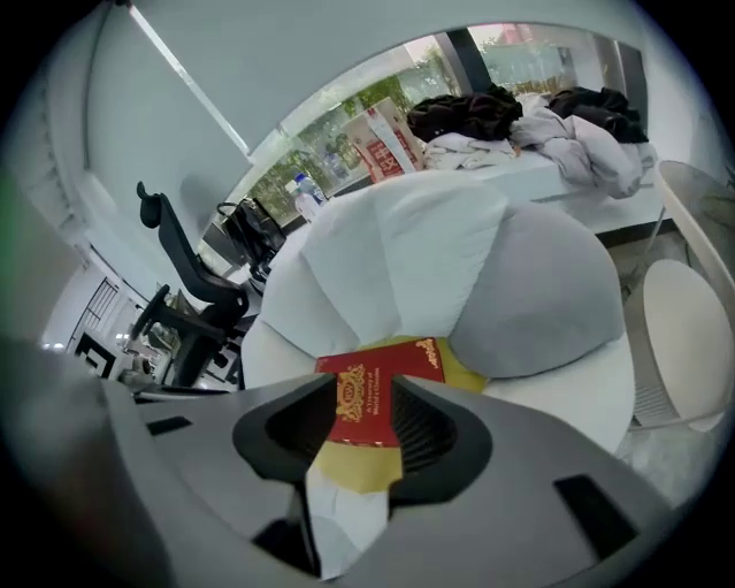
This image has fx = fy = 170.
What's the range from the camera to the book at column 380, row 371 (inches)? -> 11.5 in
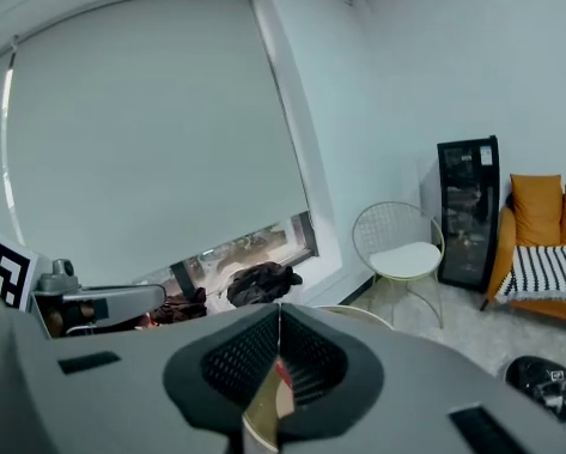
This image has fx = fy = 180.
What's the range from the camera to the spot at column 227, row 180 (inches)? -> 36.4 in
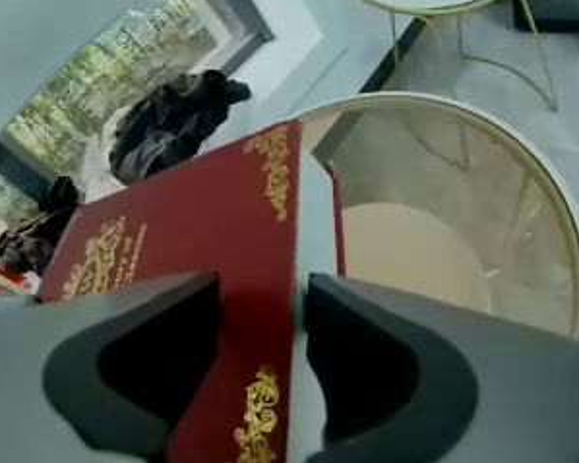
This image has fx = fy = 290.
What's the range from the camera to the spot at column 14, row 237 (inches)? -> 25.2 in
